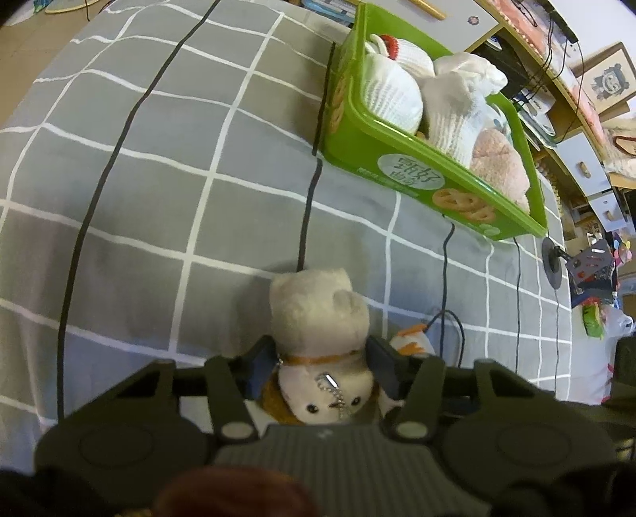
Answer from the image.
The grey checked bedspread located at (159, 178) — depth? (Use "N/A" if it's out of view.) approximately 15.8 centimeters
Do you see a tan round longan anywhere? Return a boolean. false
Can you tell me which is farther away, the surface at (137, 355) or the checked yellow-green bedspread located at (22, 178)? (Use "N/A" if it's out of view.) N/A
